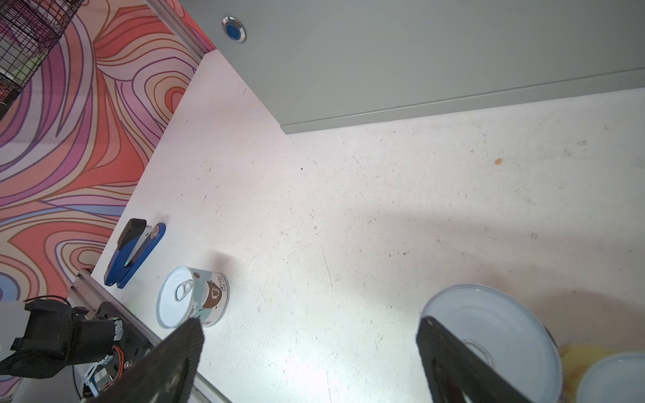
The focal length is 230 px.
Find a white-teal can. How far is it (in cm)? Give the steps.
Location: (193, 293)
Edges: (158, 294), (226, 305)
Size in pixels = sqrt((226 - 158)^2 + (305 - 294)^2) = 69 px
True size: about 9.4 cm
Depth = focal length * true size / size in pixels = 230 * 9.4 / 69 = 31.3 cm
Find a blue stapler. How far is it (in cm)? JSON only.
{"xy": [139, 238], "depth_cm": 46.2}
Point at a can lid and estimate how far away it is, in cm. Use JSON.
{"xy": [487, 319], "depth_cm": 15.4}
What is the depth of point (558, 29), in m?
0.186
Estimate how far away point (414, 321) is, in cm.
22.1
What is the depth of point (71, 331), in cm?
35.0
